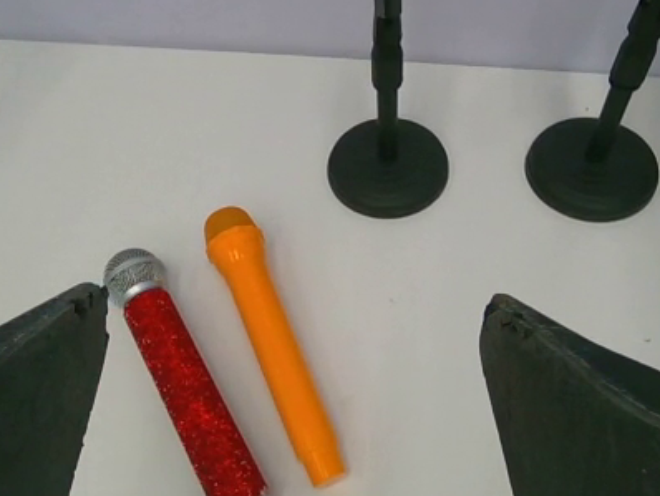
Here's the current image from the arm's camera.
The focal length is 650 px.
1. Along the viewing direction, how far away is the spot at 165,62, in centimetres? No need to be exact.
roughly 70 centimetres
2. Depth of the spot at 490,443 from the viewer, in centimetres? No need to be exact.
roughly 46 centimetres
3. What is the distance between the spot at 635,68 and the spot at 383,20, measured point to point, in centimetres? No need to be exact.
roughly 19 centimetres
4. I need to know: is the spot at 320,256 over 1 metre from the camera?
nope
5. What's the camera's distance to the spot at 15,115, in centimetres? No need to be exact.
roughly 68 centimetres
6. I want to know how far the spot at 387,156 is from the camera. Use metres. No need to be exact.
roughly 0.58 metres
